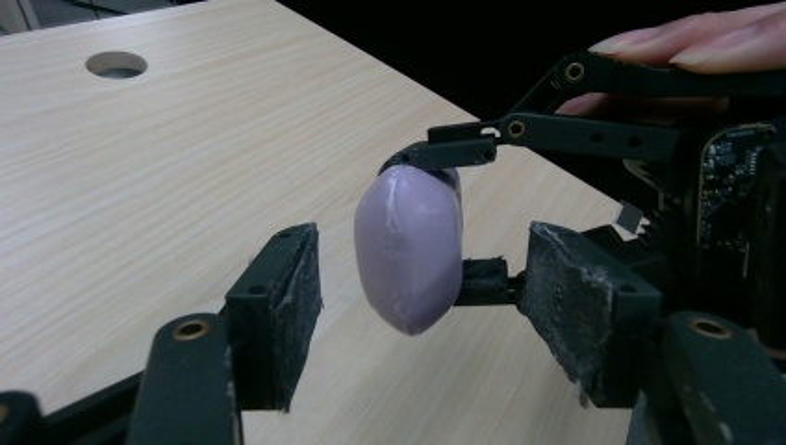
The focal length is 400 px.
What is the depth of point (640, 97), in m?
0.12
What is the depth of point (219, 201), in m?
0.30
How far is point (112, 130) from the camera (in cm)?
32.7
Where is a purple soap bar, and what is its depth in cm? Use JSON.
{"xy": [408, 214], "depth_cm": 11.2}
